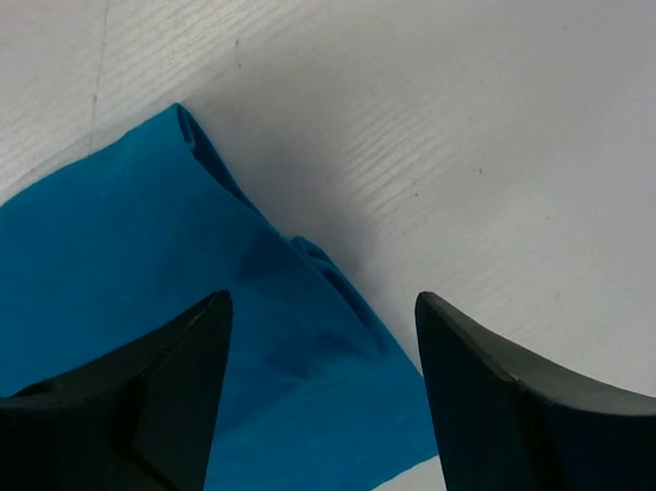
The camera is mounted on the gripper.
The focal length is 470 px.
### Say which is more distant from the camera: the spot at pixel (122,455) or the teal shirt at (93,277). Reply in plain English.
That's the teal shirt at (93,277).

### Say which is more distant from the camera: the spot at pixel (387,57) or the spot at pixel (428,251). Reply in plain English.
That's the spot at pixel (428,251).

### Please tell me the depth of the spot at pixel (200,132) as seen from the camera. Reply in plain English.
The depth is 0.15 m.

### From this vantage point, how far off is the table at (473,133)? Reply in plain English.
Roughly 0.17 m from the viewpoint.

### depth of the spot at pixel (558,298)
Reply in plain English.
About 0.20 m.

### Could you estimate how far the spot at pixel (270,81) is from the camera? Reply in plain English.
Around 0.15 m.

